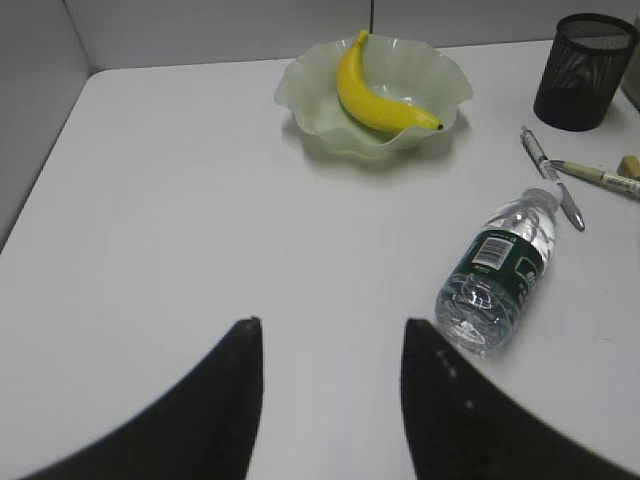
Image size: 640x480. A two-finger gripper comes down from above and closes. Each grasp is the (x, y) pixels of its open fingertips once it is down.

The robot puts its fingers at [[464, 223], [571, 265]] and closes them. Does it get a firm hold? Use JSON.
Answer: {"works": true}

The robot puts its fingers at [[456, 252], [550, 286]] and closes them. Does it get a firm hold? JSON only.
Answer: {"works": true}

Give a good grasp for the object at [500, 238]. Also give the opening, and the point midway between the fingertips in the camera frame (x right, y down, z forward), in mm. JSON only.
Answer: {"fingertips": [[472, 224], [563, 263]], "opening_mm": 77, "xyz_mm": [165, 18, 416]}

